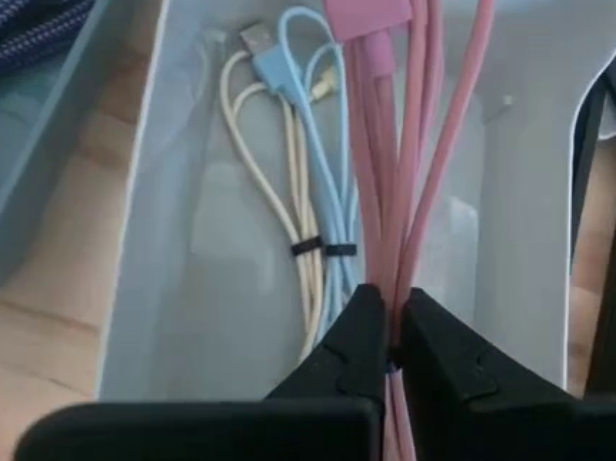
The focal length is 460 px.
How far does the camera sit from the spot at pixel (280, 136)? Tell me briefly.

The spot at pixel (280, 136) sits 19.7 cm from the camera.

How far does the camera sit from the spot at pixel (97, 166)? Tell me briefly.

The spot at pixel (97, 166) sits 18.8 cm from the camera.

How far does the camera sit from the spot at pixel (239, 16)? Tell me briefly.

The spot at pixel (239, 16) sits 18.4 cm from the camera.

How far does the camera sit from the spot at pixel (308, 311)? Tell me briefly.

The spot at pixel (308, 311) sits 18.5 cm from the camera.

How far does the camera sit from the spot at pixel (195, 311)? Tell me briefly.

The spot at pixel (195, 311) sits 18.3 cm from the camera.

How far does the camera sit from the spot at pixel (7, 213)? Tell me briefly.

The spot at pixel (7, 213) sits 14.1 cm from the camera.

